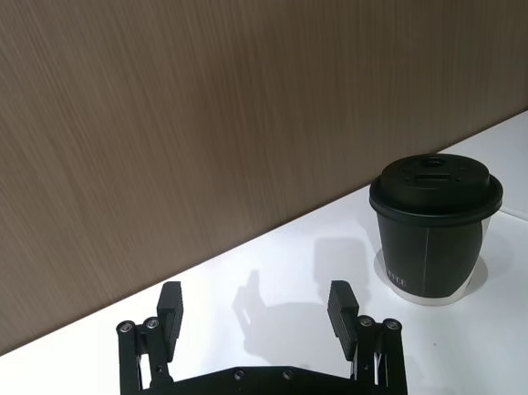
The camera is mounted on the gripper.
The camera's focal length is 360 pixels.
Query: Test: the cup near (435, 233) width greater than 170 millimeters?
Result: no
